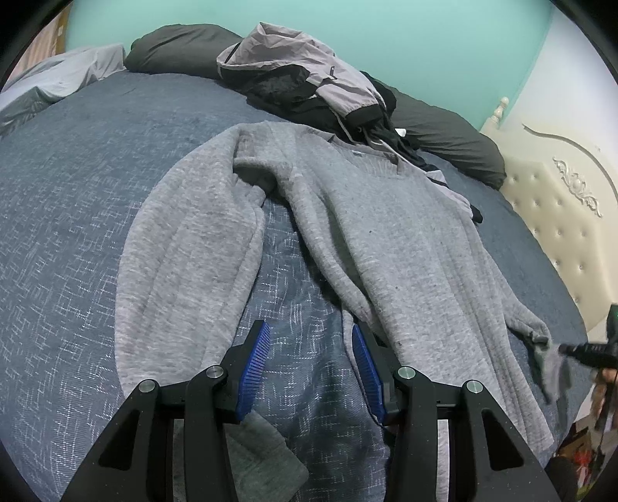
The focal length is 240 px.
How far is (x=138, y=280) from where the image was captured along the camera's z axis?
0.401 ft

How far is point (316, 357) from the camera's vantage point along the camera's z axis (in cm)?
16.6

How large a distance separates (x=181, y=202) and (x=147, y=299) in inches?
3.59

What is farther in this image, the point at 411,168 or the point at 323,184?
the point at 411,168

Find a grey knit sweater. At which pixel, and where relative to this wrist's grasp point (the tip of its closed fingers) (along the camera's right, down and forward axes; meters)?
(390, 247), offset (0.081, -0.047, 0.094)

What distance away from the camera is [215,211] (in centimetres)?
17.4

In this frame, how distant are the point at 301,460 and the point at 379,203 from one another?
27.9 centimetres

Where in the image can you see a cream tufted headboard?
(556, 216)

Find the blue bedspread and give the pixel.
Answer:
(66, 216)

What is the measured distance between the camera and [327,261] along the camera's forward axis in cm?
20.4

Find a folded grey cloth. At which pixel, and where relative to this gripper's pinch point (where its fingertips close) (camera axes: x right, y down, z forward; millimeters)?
(267,460), offset (-24, 81, -32)

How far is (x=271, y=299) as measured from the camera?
18.6 cm

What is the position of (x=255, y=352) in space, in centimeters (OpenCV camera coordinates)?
(-2.2, 3.8, 9.1)

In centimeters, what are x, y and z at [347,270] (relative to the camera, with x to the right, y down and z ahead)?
(3.3, 0.8, 20.1)

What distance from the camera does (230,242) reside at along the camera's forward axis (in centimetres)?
17.1

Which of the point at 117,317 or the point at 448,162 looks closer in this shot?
the point at 117,317

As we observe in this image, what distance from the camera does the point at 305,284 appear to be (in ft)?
0.687

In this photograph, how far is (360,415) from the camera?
0.136 metres

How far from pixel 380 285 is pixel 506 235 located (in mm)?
681

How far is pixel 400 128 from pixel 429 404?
2.815ft

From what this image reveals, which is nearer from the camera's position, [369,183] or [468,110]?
[369,183]
